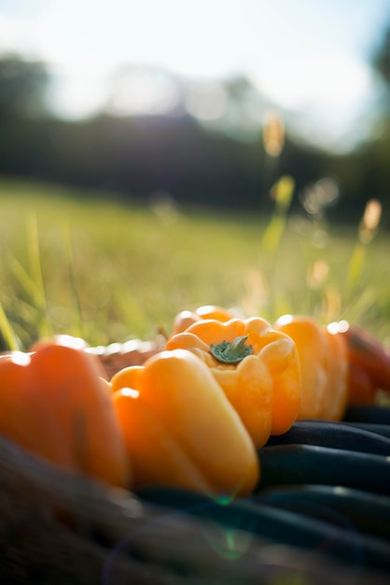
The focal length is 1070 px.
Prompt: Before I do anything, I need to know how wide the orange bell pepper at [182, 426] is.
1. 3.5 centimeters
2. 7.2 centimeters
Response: 2

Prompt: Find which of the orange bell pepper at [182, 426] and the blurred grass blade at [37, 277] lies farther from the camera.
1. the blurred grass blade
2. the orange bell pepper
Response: 1

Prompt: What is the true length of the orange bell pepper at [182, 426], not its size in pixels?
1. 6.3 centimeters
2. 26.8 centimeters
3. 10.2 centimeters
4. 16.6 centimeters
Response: 3

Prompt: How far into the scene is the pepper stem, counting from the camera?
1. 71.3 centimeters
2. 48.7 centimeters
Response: 1

